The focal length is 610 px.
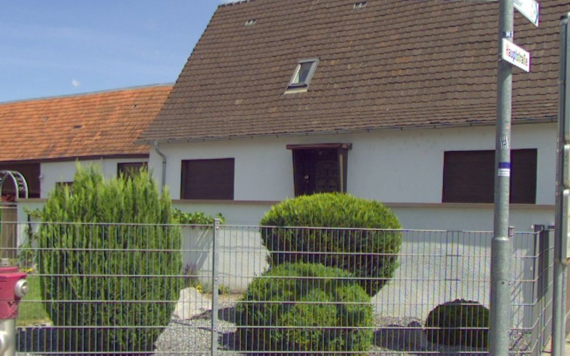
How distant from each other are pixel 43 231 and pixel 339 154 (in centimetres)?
912

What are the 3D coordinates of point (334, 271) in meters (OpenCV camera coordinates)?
(0.51, 0.93, 6.31)

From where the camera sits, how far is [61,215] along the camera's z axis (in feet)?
18.2

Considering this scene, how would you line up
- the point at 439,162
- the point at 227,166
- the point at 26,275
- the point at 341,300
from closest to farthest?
the point at 26,275 → the point at 341,300 → the point at 439,162 → the point at 227,166

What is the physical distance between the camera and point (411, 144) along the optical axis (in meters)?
13.8

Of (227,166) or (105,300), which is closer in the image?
(105,300)

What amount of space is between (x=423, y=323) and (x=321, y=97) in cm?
863

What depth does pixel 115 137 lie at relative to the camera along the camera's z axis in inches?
868

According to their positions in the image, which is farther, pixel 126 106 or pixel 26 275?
pixel 126 106

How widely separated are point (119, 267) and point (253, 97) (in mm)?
11757

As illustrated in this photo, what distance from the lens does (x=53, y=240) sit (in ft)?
18.0

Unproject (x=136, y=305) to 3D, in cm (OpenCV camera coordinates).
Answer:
(-136, 112, 544)

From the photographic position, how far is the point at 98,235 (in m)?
5.44

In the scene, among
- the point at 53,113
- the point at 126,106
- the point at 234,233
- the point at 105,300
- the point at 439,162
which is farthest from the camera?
the point at 53,113

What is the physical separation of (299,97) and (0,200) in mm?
8043

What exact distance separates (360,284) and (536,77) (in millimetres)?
8100

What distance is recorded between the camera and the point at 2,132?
25.6 m

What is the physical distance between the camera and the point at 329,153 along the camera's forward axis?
1481cm

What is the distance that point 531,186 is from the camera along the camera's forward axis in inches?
501

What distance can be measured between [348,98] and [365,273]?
8.59m

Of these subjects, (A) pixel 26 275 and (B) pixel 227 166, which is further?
(B) pixel 227 166

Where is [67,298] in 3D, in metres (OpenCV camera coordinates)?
(-1.72, 0.91, 4.65)

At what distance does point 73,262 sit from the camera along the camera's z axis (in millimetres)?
5343
